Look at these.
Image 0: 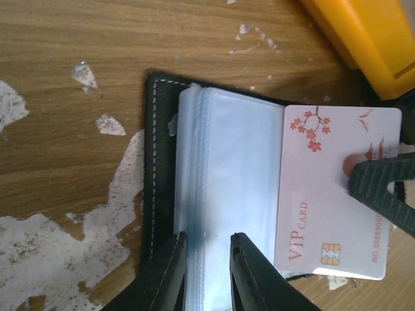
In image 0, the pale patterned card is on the right.
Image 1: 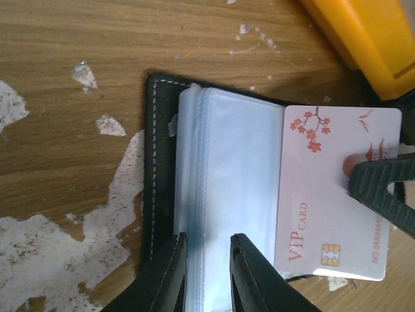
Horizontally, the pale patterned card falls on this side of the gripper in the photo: right
